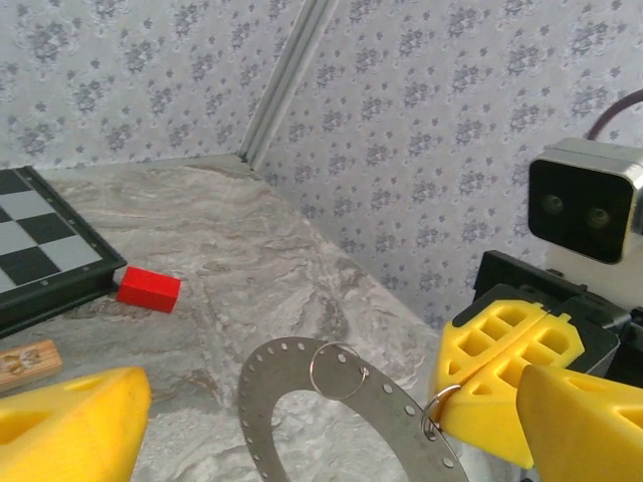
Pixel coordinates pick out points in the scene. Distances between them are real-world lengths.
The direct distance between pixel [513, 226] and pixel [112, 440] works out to 27.3 inches.
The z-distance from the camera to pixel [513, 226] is 26.2 inches.
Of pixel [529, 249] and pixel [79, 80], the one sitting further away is pixel [529, 249].
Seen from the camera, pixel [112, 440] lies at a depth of 3.1 inches.
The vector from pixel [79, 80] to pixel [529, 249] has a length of 28.3 inches.
